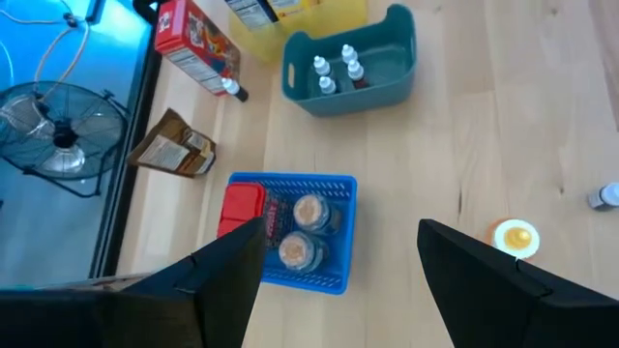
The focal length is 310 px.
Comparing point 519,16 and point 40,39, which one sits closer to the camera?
point 519,16

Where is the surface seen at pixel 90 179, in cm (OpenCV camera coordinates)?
(-127.6, 1.3, 178.2)

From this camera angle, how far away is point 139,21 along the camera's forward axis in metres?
2.215

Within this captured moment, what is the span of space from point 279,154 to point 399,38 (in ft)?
0.687

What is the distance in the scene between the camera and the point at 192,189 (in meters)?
0.458

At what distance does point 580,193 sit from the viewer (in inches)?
11.21

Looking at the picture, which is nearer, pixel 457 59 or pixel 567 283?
pixel 567 283

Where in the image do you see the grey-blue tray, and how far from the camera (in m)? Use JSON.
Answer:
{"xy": [397, 39], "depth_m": 0.384}

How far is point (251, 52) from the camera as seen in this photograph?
45.3 centimetres

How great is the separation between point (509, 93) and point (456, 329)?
330mm

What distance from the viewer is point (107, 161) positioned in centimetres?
170.3

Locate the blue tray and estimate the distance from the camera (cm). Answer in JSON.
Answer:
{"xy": [333, 188], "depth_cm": 33.4}

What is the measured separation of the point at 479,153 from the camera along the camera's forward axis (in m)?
0.327

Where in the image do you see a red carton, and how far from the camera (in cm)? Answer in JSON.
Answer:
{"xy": [191, 41], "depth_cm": 39.3}

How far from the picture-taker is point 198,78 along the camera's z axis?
44.8cm

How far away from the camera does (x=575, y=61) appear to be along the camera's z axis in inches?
12.46

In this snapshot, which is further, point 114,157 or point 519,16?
point 114,157

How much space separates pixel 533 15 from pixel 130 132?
590 mm

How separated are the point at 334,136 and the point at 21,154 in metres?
1.835

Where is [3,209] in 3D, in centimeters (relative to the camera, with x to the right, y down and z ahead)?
(-211.6, 22.1, 212.3)
